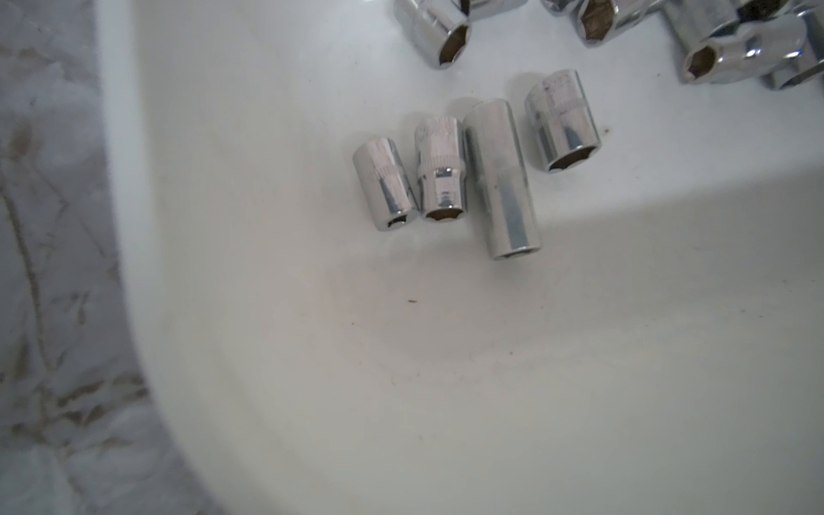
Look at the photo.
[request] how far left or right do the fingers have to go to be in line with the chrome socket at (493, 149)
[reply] Right by 2.8cm.
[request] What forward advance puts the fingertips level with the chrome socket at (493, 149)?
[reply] About 3.8cm.
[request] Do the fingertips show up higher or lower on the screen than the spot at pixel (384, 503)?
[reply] Higher.
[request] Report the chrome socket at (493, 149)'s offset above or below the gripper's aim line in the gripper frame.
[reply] Up by 7.8cm.
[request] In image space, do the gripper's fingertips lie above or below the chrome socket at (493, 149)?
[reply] Below.
